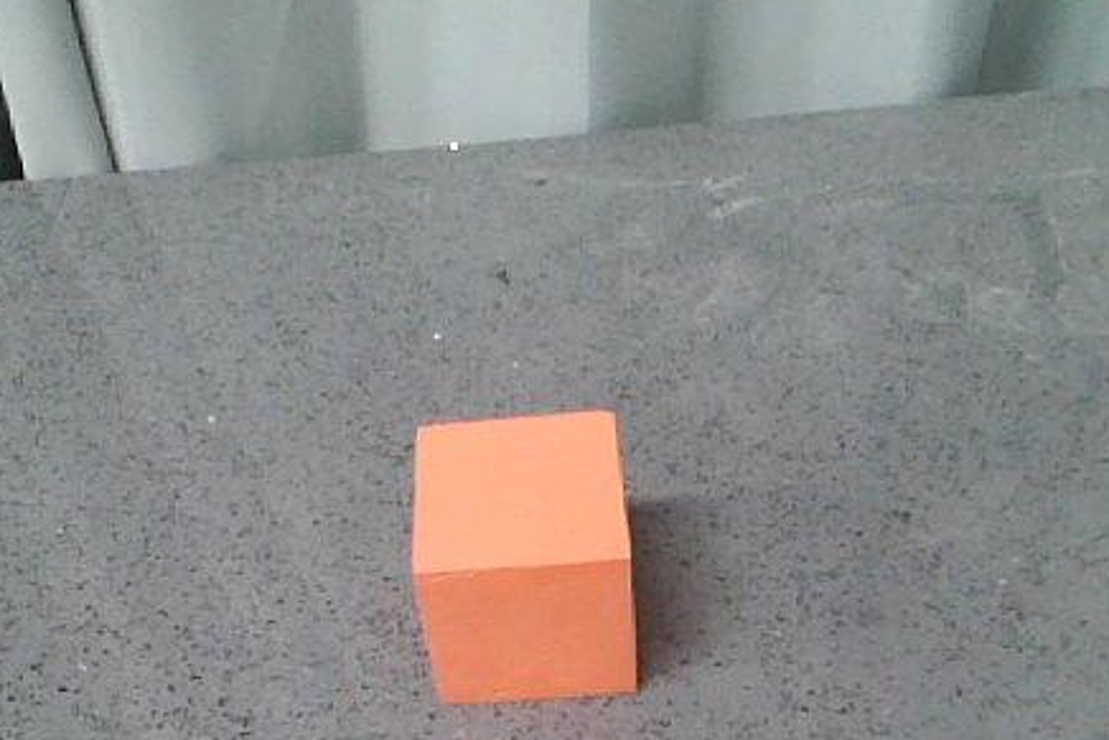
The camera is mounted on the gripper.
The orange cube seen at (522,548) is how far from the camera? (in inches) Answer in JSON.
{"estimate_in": 13.2}
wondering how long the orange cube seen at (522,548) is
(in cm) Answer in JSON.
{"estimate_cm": 8.3}
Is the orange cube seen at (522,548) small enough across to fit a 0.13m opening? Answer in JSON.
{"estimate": true}
